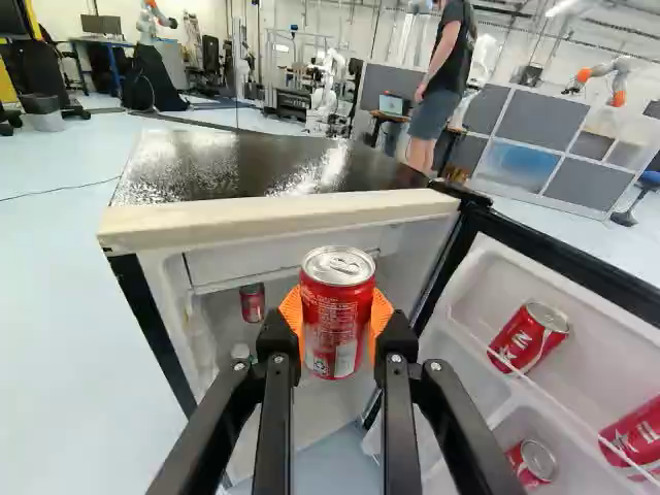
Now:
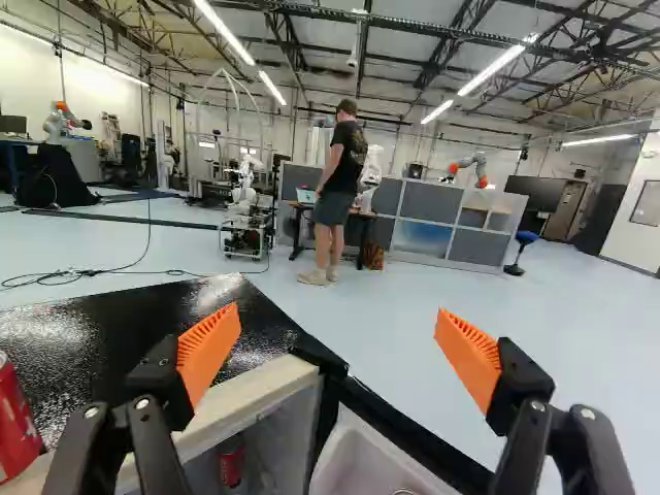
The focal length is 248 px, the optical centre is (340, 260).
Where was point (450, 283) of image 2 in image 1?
[539, 221]
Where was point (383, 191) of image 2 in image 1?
[481, 101]
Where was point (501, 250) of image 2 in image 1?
[616, 191]
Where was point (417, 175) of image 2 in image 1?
[530, 83]
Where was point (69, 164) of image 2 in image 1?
[161, 66]
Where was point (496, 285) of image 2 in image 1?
[597, 231]
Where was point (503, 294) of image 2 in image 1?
[604, 241]
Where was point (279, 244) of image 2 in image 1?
hidden
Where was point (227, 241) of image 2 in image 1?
hidden
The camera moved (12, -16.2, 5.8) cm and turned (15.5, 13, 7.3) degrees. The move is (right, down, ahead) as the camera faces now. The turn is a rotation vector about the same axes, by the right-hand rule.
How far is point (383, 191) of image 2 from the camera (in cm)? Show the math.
Same point in image 1: (481, 101)
Lens distortion: small
Corrected for the turn = (481, 101) rotated by (-15.5, -13, -7.3) degrees = (389, 182)
Disparity in y = 182 - 191 = -9 px, too small to triangulate
Depth by eye ≈ 354.9 cm
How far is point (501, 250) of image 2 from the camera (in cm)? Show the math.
Same point in image 1: (616, 191)
Lens distortion: too large to triangulate
Depth by eye ≈ 374.3 cm
